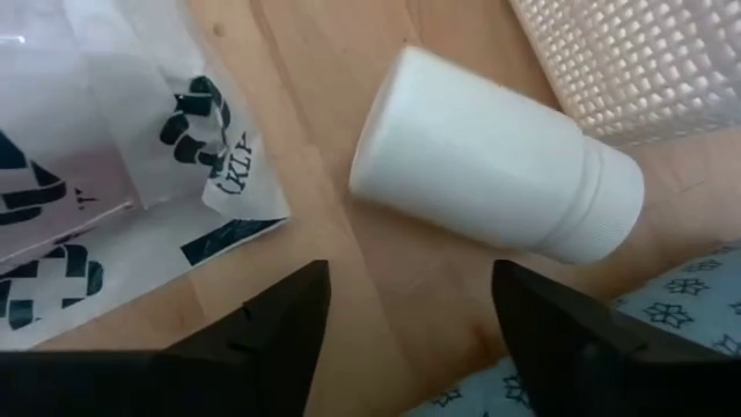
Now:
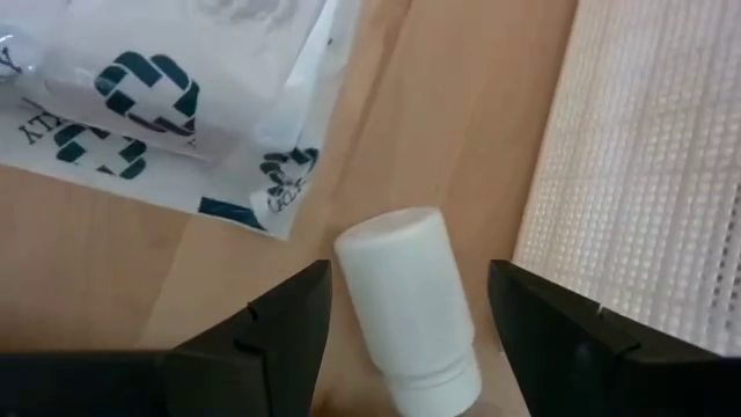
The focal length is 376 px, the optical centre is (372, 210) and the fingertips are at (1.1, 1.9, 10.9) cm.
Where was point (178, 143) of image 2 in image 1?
[74, 211]
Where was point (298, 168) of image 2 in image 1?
[209, 122]
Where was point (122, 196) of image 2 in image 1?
[107, 312]
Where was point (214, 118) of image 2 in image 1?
[53, 145]
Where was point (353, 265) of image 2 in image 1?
[390, 166]
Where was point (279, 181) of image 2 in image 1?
[214, 158]
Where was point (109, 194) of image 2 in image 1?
[93, 320]
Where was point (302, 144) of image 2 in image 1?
[180, 85]
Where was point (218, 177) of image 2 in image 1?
[171, 214]
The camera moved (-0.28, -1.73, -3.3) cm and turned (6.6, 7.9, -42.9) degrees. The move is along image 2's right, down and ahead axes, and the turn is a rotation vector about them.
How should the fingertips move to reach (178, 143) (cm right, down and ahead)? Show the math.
In image 1: (74, 211)
Lens distortion: small
Corrected for the turn = (74, 211) rotated by (-6.6, -7.9, 42.9) degrees = (68, 11)
Disparity in y = 11 - 143 = -132 px
Pixels from centre = 11 - 210 = -199 px
Depth = (focal length * move down - pixels from centre * move ahead) / disparity = (376 * (-1.73) - (-199) * (-3.3)) / (-132) = (-650.48 - 656.7) / (-132) = -1307.18 / (-132) = 9.9 cm
Right of the camera = (x - centre x) * depth / focal length = (178 - 372) * 9.9 / 376 = -5.1 cm
Down from the camera = (y - centre y) * depth / focal length = (143 - 210) * 9.9 / 376 = -1.8 cm
From the fingertips = (right, down, depth) - fingertips = (-5.1, -1.8, 9.9) - (1.1, 1.9, 10.9) = (-6.2, -3.7, -1.0) cm
Is that point where the fingertips would close? no
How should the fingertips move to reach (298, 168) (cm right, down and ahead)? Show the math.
In image 1: (209, 122)
Lens distortion: small
Corrected for the turn = (209, 122) rotated by (-6.6, -7.9, 42.9) degrees = (249, 53)
Disparity in y = 53 - 168 = -115 px
Pixels from centre = 53 - 210 = -157 px
Depth = (focal length * move down - pixels from centre * move ahead) / disparity = (376 * (-1.73) - (-157) * (-3.3)) / (-115) = (-650.48 - 518.1) / (-115) = -1168.58 / (-115) = 10.2 cm
Right of the camera = (x - centre x) * depth / focal length = (298 - 372) * 10.2 / 376 = -2.0 cm
Down from the camera = (y - centre y) * depth / focal length = (168 - 210) * 10.2 / 376 = -1.1 cm
From the fingertips = (right, down, depth) - fingertips = (-2.0, -1.1, 10.2) - (1.1, 1.9, 10.9) = (-3.1, -3.0, -0.7) cm
Is that point where the fingertips would close? no
